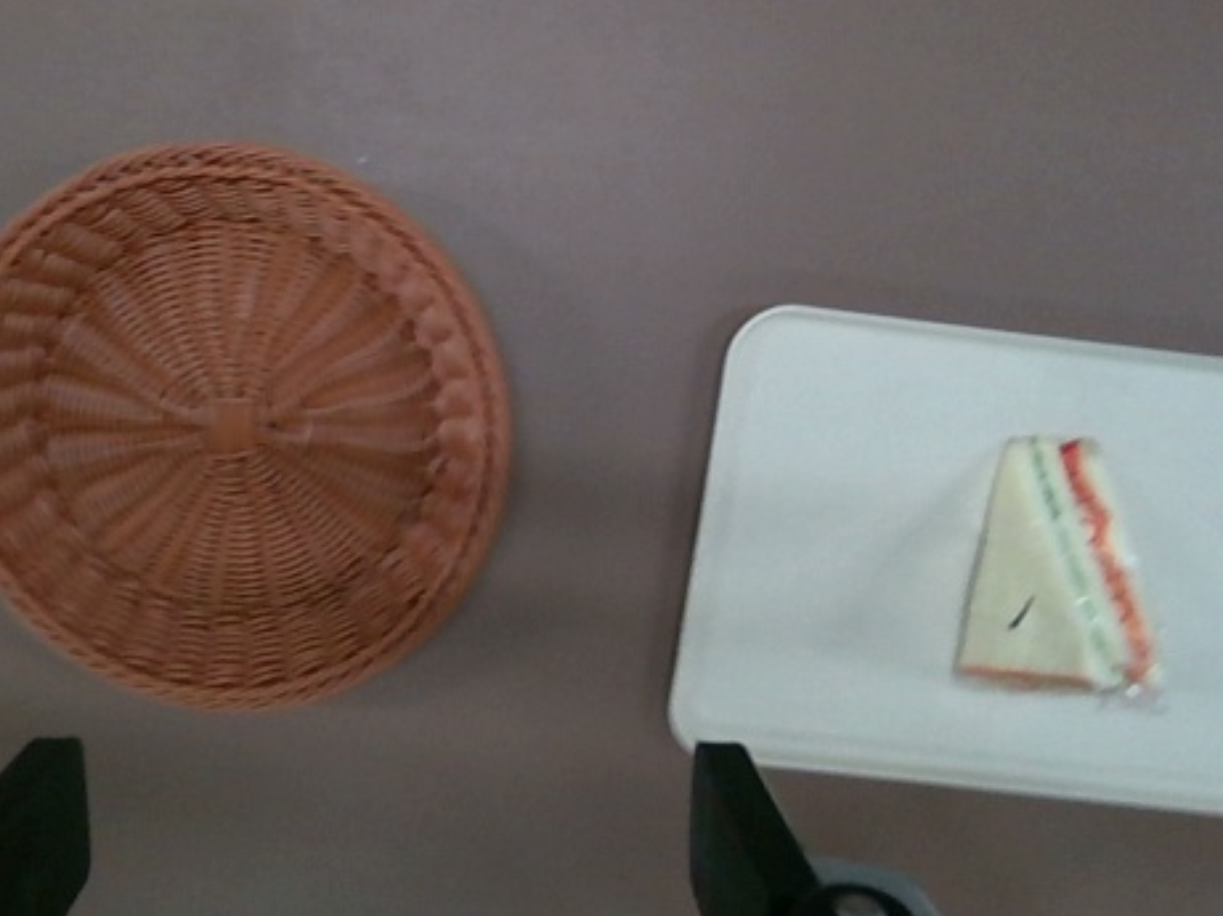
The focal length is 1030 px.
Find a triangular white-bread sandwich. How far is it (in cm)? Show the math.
Position in the image: (1059, 619)
Edge pixels: (1059, 439), (1059, 686)
Apparent size = 686 − 439 = 247 px
True size ≈ 14.1 cm
Distance = focal length × true size ÷ apparent size = 1030 × 14.1 ÷ 247 = 58.8 cm
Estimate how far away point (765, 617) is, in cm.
59.2
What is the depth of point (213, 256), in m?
0.545
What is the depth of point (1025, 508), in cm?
57.9
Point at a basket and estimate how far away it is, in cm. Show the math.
Position in the image: (221, 396)
Edge pixels: (224, 147), (224, 707)
Apparent size = 707 − 147 = 560 px
True size ≈ 28.8 cm
Distance = focal length × true size ÷ apparent size = 1030 × 28.8 ÷ 560 = 53.0 cm
